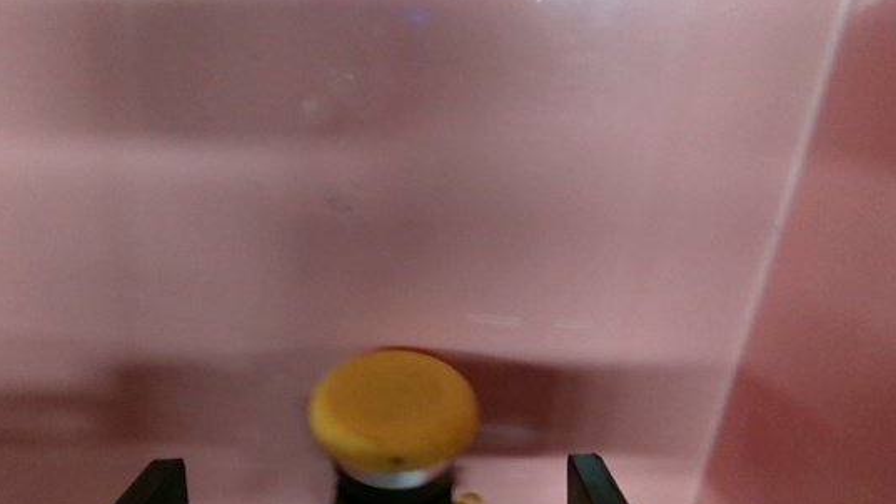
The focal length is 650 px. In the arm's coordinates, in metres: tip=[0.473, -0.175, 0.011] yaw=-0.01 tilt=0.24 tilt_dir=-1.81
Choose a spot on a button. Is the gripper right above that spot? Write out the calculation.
Button: at (391, 416)
Spot straight below the gripper: (378, 468)
Error right in the picture ≈ 0.005 m
Error up in the picture ≈ 0.020 m
Picture right, in the arm's axes = (cos(yaw), sin(yaw)) = (cos(-0.01), sin(-0.01)) = (1.000, -0.010)
Picture up, in the arm's axes = (-sin(yaw), cos(yaw)) = (0.010, 1.000)
Move = error right × picture right + error up × picture up = 0.005 × (1.000, -0.010) + 0.020 × (0.010, 1.000) = (0.005, 0.020) m
Goal = tip + move = (0.473, -0.175) + (0.005, 0.020) = (0.478, -0.155) m
Length of the move = √(0.005² + 0.020²) = 0.021 m
Lined up (within 0.02 m)? 0.021 ≥ 0.02, so no
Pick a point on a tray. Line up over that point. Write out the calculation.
Tray: at (386, 132)
Spot straight below the gripper: (378, 468)
Error right in the picture ≈ 0.003 m
Error up in the picture ≈ 0.083 m
Picture right, in the arm's axes = (cos(yaw), sin(yaw)) = (cos(-0.01), sin(-0.01)) = (1.000, -0.010)
Picture up, in the arm's axes = (-sin(yaw), cos(yaw)) = (0.010, 1.000)
Move = error right × picture right + error up × picture up = 0.003 × (1.000, -0.010) + 0.083 × (0.010, 1.000) = (0.004, 0.083) m
Goal = tip + move = (0.473, -0.175) + (0.004, 0.083) = (0.477, -0.092) m
Length of the move = √(0.004² + 0.083²) = 0.083 m
Already lined up (within 0.02 m)? 0.083 ≥ 0.02, so no
